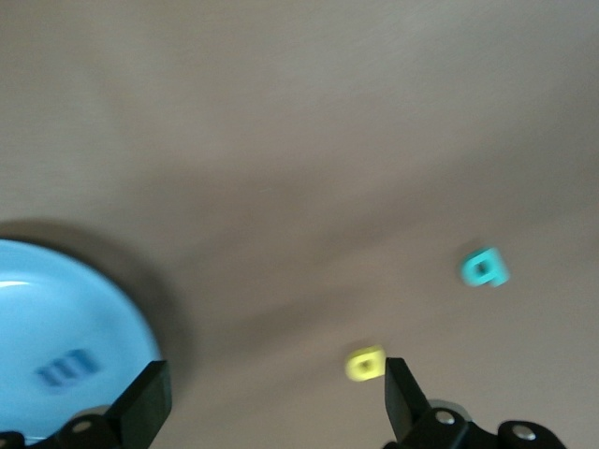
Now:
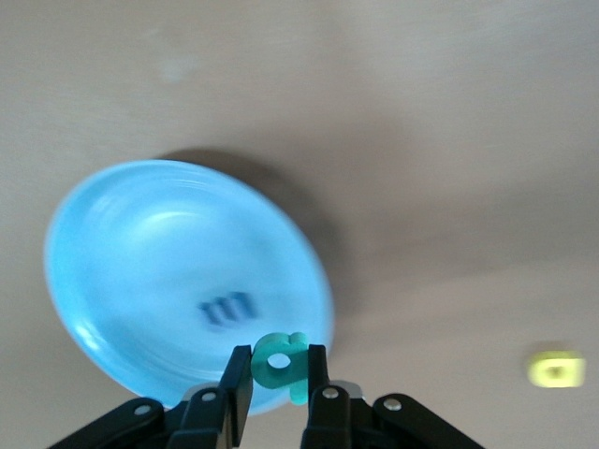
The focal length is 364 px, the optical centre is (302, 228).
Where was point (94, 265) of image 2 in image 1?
out of view
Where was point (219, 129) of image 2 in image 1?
[24, 201]
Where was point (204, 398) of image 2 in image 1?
on the gripper
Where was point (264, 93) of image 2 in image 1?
[60, 166]
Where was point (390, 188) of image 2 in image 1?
[192, 234]
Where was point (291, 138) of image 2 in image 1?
[94, 203]
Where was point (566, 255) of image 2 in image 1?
[346, 268]
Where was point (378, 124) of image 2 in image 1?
[168, 183]
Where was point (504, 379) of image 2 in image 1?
[331, 381]
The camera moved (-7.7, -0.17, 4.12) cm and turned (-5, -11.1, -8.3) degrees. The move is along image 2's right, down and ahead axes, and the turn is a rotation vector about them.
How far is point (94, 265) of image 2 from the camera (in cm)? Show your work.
Same point in image 1: out of view, so can't triangulate
Depth ≈ 26.0 cm
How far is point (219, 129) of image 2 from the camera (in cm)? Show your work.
Same point in image 1: (24, 201)
Lens distortion: small
Without the rotation = (24, 201) rotated by (5, 11.1, 8.3) degrees = (127, 142)
Disparity in x = 127 - 219 = -92 px
Pixels from centre = 127 - 302 = -175 px
Depth = (focal length × move right - pixels from centre × move ahead) / disparity = (364 × (-7.7) - (-175) × 4.12) / (-92) = (-2802.8 - (-721)) / (-92) = -2081.8 / (-92) = 22.6 cm
